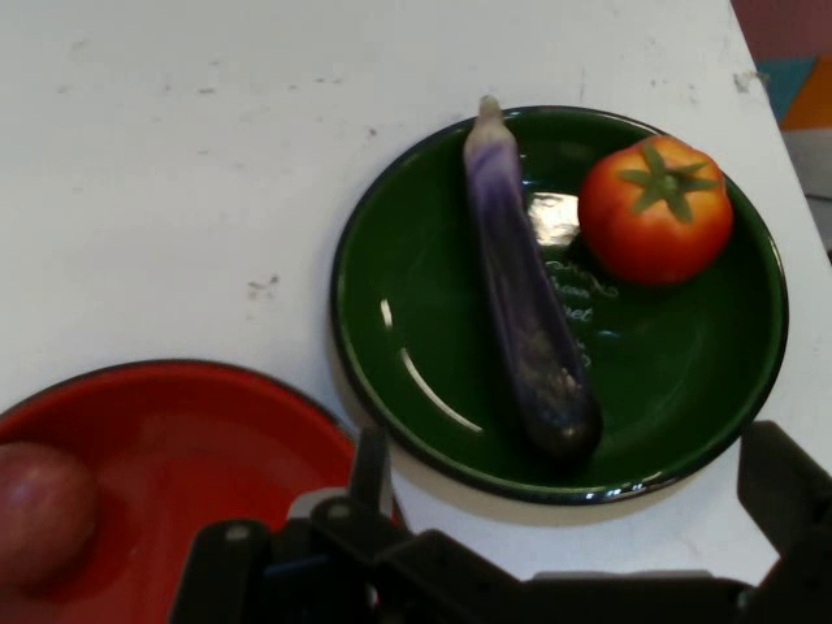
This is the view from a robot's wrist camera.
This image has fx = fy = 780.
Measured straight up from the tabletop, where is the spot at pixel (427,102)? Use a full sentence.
Relative to the tabletop, the height of the spot at pixel (427,102) is 0 millimetres.
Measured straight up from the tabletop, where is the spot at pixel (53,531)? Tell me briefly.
The spot at pixel (53,531) is 42 millimetres above the tabletop.
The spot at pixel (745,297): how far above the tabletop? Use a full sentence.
Measured up from the tabletop, the spot at pixel (745,297) is at 16 millimetres.
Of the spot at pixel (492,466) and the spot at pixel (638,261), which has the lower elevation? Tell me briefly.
The one that's lower is the spot at pixel (492,466).
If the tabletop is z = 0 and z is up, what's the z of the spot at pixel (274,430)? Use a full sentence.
Relative to the tabletop, the height of the spot at pixel (274,430) is 20 millimetres.
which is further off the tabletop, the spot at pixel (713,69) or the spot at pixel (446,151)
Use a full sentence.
Of the spot at pixel (713,69) and the spot at pixel (446,151), the spot at pixel (446,151) is higher.
